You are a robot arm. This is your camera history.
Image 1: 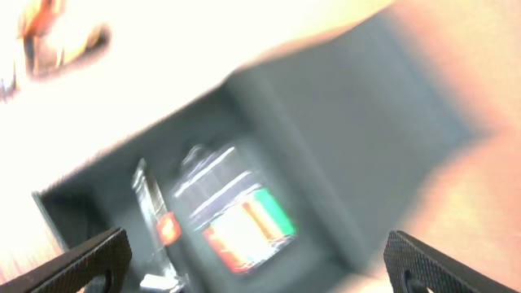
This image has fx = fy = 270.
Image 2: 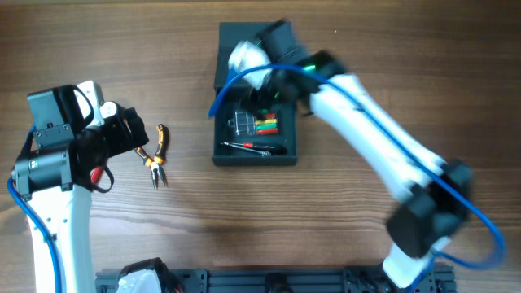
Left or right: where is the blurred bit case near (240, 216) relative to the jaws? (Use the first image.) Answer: Left.
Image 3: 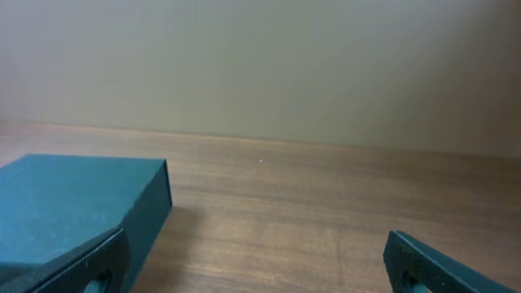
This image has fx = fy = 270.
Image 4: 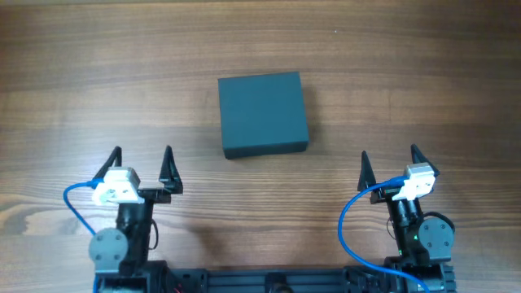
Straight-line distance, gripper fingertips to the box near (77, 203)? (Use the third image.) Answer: 10.4 inches.
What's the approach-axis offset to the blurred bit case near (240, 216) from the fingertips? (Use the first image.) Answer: 5.7 inches.
